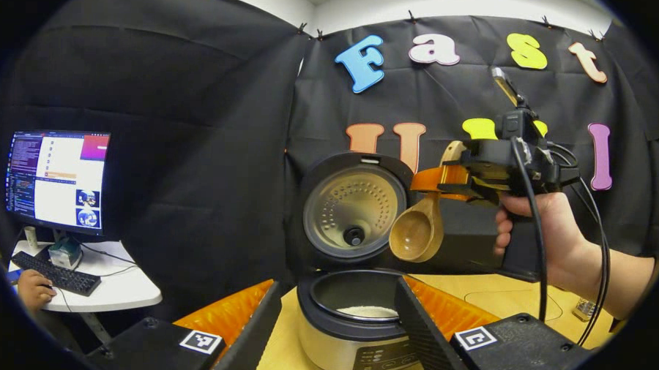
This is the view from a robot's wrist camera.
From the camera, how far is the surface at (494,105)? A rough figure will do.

Maybe 25 in.

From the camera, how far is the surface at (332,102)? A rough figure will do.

Maybe 39 in.

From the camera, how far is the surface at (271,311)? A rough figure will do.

Maybe 5 in.

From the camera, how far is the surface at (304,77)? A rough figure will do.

Maybe 41 in.

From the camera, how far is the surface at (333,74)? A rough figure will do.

Maybe 40 in.

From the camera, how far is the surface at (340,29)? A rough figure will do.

Maybe 42 in.

